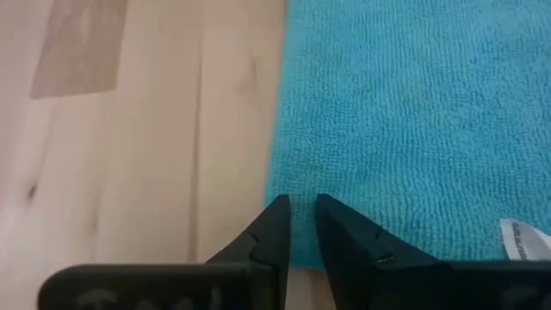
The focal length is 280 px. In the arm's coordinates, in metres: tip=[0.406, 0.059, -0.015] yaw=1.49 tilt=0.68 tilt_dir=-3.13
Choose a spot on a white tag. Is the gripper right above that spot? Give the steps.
White tag: pixel (527, 242)
Spot straight below the gripper: (303, 203)
Error right in the picture: about 0.073 m
Error up in the picture: about -0.015 m
Picture right, in the arm's axes = (cos(yaw), sin(yaw)) = (cos(1.49), sin(1.49)) = (0.081, 0.997)
Picture up, in the arm's axes = (-sin(yaw), cos(yaw)) = (-0.997, 0.081)
Move = error right * picture right + error up * picture up = 0.073 * (0.081, 0.997) + (-0.015) * (-0.997, 0.081) = (0.021, 0.072) m
Target = tip + move = (0.406, 0.059) + (0.021, 0.072) = (0.427, 0.131) m
Length of the move = sqrt(0.021^2 + 0.072^2) = 0.075 m
Lined up (within 0.02 m)? 0.075 >= 0.02, so no
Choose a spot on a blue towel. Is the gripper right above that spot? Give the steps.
Blue towel: pixel (411, 134)
Spot straight below the gripper: (303, 203)
Error right in the picture: about 0.042 m
Error up in the picture: about 0.024 m
Picture right, in the arm's axes = (cos(yaw), sin(yaw)) = (cos(1.49), sin(1.49)) = (0.081, 0.997)
Picture up, in the arm's axes = (-sin(yaw), cos(yaw)) = (-0.997, 0.081)
Move = error right * picture right + error up * picture up = 0.042 * (0.081, 0.997) + 0.024 * (-0.997, 0.081) = (-0.021, 0.044) m
Target = tip + move = (0.406, 0.059) + (-0.021, 0.044) = (0.385, 0.103) m
Length of the move = sqrt((-0.021)^2 + 0.044^2) = 0.049 m
Lined up (within 0.02 m)? 0.049 >= 0.02, so no
